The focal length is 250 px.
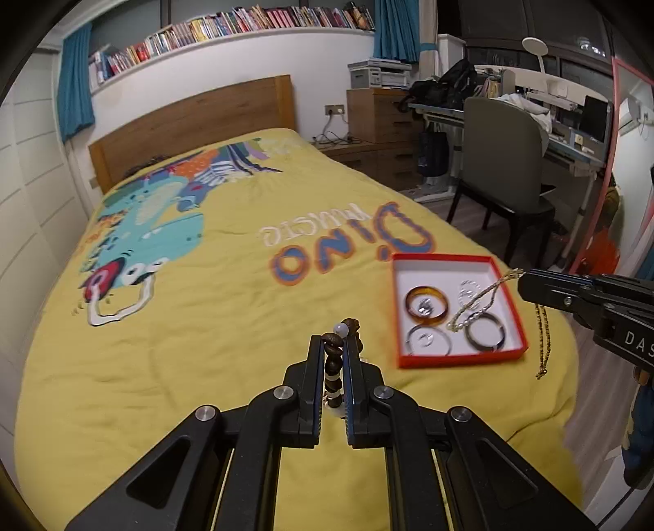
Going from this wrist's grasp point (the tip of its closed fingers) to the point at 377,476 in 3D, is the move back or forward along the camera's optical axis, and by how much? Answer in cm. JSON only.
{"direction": "forward", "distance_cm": 8.1}

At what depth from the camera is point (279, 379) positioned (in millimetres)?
316

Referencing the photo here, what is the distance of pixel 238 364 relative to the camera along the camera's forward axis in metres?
0.334

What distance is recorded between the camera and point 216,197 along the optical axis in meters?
0.837

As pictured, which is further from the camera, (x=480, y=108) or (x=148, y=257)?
(x=480, y=108)

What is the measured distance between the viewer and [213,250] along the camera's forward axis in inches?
22.14

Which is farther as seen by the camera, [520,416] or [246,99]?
[246,99]

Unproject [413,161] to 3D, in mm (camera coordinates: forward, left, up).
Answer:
(1794, -654, 939)

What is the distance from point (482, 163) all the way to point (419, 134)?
2.708 feet

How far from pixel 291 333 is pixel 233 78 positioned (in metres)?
1.826

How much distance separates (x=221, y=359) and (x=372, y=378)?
1.060 ft

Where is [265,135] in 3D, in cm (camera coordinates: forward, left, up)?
(132.3, 40.5, 87.4)

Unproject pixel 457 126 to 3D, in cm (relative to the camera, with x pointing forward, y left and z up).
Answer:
(112.4, -72.3, 87.8)

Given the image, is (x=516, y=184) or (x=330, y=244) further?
(x=516, y=184)

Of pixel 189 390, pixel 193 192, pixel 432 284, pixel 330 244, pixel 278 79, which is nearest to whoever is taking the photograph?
pixel 189 390

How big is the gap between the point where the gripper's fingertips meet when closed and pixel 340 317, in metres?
0.263

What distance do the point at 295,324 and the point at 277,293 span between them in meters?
0.081

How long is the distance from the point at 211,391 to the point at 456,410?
0.341 m

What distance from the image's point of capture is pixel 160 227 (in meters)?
0.713

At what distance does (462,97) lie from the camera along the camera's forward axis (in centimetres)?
100.1

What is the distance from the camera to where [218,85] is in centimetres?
122.7

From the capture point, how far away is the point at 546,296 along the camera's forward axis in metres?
0.109

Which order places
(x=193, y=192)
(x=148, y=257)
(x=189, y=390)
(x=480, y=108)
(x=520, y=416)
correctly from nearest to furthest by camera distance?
(x=520, y=416) < (x=189, y=390) < (x=148, y=257) < (x=480, y=108) < (x=193, y=192)

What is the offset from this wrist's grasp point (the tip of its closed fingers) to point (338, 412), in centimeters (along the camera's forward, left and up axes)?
(0.7, -0.4, -4.7)

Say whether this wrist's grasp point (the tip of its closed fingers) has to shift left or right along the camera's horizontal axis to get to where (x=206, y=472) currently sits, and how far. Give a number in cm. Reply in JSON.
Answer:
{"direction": "left", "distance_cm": 3.4}

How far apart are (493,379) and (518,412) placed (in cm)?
6.7

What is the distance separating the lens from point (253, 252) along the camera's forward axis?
537 millimetres
